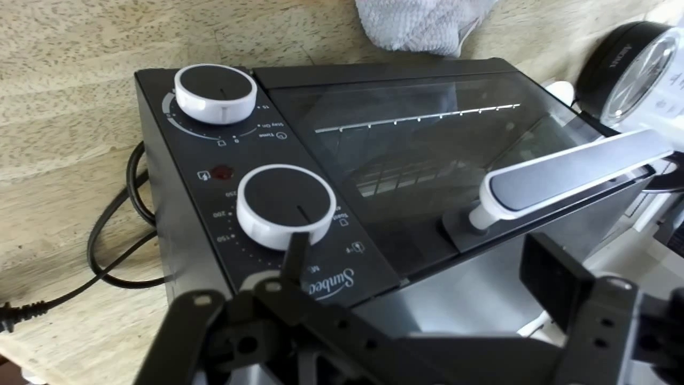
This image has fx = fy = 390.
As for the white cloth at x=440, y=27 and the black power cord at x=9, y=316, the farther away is the white cloth.
